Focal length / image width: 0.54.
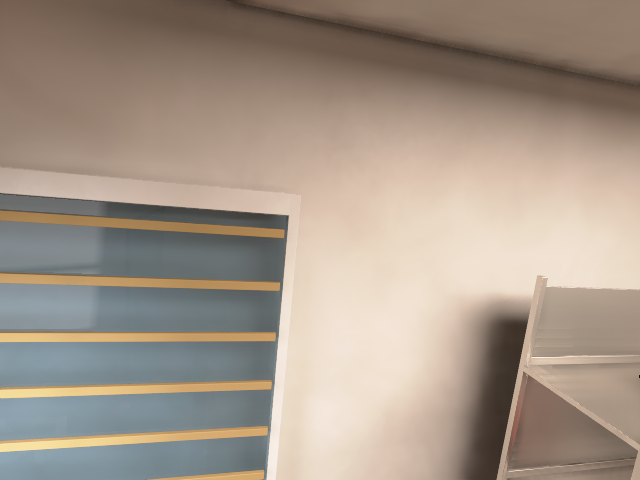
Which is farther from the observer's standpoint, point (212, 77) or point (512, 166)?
point (512, 166)

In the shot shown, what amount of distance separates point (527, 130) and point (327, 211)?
74.3 centimetres

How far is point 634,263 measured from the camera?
1.407 m

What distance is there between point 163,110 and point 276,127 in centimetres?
30.6

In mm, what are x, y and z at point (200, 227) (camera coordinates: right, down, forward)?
(-309, -32, 919)

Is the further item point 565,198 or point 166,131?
point 565,198

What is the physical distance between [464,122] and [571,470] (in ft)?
3.892

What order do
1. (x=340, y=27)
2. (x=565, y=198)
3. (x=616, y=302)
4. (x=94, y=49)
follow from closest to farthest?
(x=94, y=49) → (x=340, y=27) → (x=616, y=302) → (x=565, y=198)

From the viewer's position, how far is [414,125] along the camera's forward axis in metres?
1.117

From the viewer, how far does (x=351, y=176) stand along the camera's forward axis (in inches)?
43.38

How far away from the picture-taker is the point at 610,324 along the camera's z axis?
109.5cm

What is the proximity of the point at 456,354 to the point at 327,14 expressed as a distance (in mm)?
1187

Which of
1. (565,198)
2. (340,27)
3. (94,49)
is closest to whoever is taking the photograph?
(94,49)

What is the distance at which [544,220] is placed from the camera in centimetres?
128.2

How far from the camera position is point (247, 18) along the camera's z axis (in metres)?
0.964

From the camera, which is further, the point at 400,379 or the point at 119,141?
the point at 400,379

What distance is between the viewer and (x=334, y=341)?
118.7cm

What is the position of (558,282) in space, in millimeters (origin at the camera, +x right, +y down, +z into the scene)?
(902, 161, 1344)

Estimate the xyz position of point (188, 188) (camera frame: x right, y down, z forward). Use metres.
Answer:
(-0.338, -0.132, 0.913)

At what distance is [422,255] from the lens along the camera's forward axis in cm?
120.2

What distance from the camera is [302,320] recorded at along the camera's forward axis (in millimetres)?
1150

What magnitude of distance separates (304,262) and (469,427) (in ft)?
3.088

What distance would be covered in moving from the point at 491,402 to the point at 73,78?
172.3 cm
